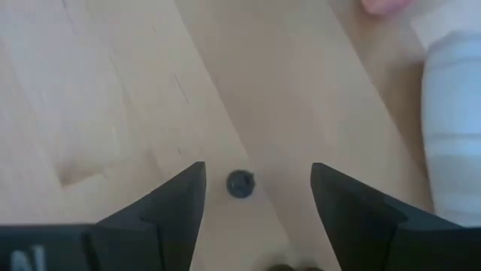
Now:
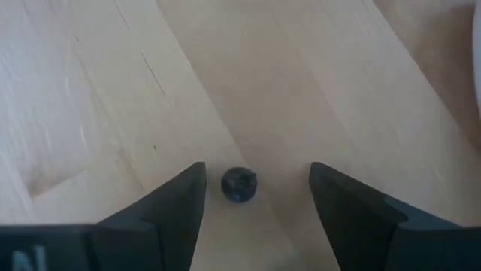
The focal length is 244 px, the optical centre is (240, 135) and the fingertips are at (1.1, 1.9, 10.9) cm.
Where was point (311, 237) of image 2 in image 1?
[303, 228]
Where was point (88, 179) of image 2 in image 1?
[117, 173]
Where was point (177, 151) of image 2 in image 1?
[196, 154]
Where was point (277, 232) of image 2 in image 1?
[274, 223]
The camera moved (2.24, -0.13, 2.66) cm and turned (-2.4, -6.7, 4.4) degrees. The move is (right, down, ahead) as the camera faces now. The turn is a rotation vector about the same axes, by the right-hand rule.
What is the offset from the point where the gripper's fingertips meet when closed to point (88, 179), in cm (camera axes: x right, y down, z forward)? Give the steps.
Match in image 1: (117, 173)
Lens distortion: small
Corrected for the turn = (117, 173) rotated by (2.4, 6.7, -4.4) degrees = (154, 169)
Shift in x = 154 − 88 = 66 px
Pixels from centre = 154 − 240 = -86 px
Depth = (focal length × move right − pixels from centre × move ahead) / shift = (244 × 2.24 − (-86) × 2.66) / 66 = (546.56 − (-228.76)) / 66 = 775.32 / 66 = 11.7 cm
Right of the camera = (x − centre x) × depth / focal length = (88 − 240) × 11.7 / 244 = -7.3 cm
Down from the camera = (y − centre y) × depth / focal length = (179 − 135) × 11.7 / 244 = 2.1 cm
From the fingertips = (right, down, depth) − fingertips = (-7.3, 2.1, 11.7) − (1.1, 1.9, 10.9) = (-8.4, 0.2, 0.8) cm
If I closed now, would that point be between the fingertips? no
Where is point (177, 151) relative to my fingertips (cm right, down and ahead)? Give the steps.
Match in image 1: (196, 154)
Lens distortion: small
Corrected for the turn = (196, 154) rotated by (2.4, 6.7, -4.4) degrees = (226, 146)
Shift in x = 226 − 177 = 49 px
Pixels from centre = 226 − 240 = -14 px
Depth = (focal length × move right − pixels from centre × move ahead) / shift = (244 × 2.24 − (-14) × 2.66) / 49 = (546.56 − (-37.24)) / 49 = 583.8 / 49 = 11.9 cm
Right of the camera = (x − centre x) × depth / focal length = (177 − 240) × 11.9 / 244 = -3.1 cm
Down from the camera = (y − centre y) × depth / focal length = (151 − 135) × 11.9 / 244 = 0.8 cm
From the fingertips = (right, down, depth) − fingertips = (-3.1, 0.8, 11.9) − (1.1, 1.9, 10.9) = (-4.2, -1.1, 1.0) cm
If I closed now, would that point be between the fingertips? maybe
